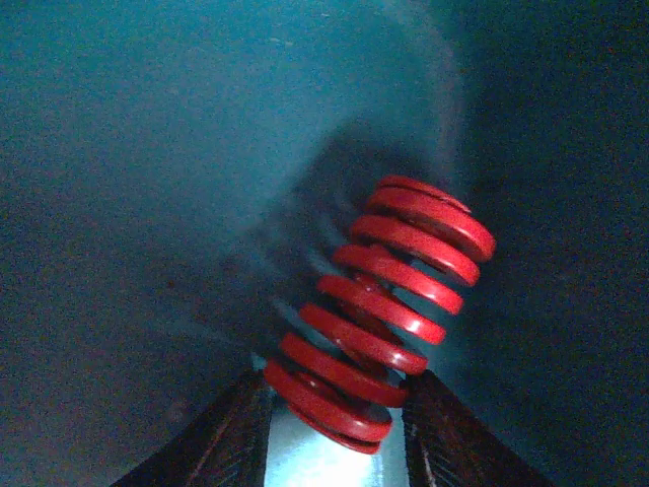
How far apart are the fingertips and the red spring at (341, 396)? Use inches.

I estimate 0.4 inches.

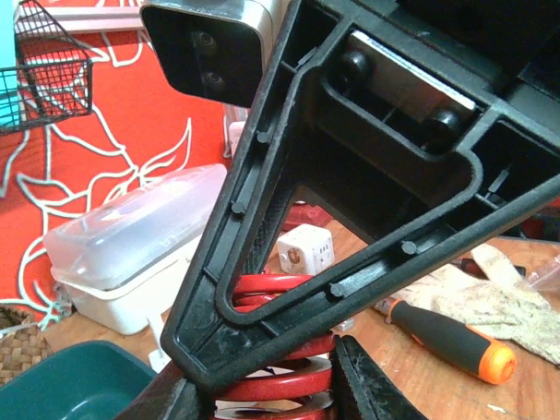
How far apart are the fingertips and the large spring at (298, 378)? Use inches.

I estimate 0.9 inches.

